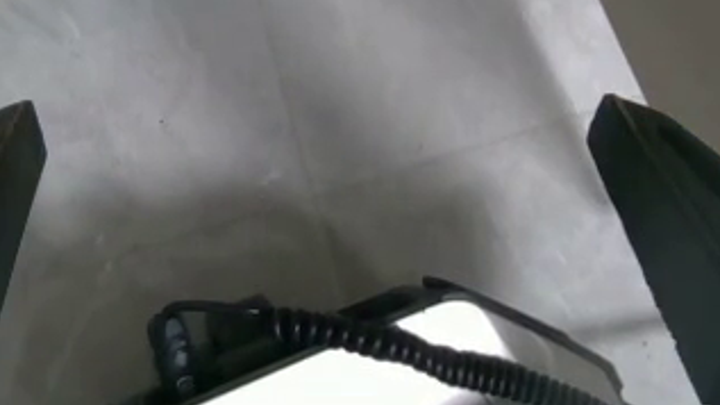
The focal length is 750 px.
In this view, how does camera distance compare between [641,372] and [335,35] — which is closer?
[335,35]

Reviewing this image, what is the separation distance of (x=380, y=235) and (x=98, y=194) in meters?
0.261

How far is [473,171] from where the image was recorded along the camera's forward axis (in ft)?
2.426

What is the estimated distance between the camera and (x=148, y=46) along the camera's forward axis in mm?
615

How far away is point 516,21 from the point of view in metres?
0.756

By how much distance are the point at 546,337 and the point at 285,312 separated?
0.609 feet

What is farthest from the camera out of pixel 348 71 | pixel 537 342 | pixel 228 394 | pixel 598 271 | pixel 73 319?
pixel 598 271

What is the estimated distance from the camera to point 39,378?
0.591 m

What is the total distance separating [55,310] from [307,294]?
222 mm

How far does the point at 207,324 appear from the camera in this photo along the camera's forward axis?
0.454 metres

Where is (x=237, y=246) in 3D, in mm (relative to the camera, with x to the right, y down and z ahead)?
(-111, 39, 653)

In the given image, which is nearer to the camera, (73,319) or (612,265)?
(73,319)

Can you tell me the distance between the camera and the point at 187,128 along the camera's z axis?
2.068 ft

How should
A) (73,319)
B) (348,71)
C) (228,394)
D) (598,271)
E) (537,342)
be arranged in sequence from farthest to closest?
(598,271), (348,71), (73,319), (537,342), (228,394)

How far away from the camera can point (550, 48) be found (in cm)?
77.1

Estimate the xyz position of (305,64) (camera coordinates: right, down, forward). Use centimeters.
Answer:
(-5.2, -12.6, 67.0)

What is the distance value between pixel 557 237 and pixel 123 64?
1.501 feet

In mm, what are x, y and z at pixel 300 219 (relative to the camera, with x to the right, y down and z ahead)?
(-56, 15, 675)

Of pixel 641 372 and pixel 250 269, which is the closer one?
pixel 250 269

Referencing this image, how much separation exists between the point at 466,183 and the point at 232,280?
24.7cm

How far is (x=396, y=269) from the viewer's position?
2.343ft

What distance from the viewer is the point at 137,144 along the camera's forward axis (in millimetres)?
614

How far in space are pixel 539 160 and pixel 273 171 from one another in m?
0.276
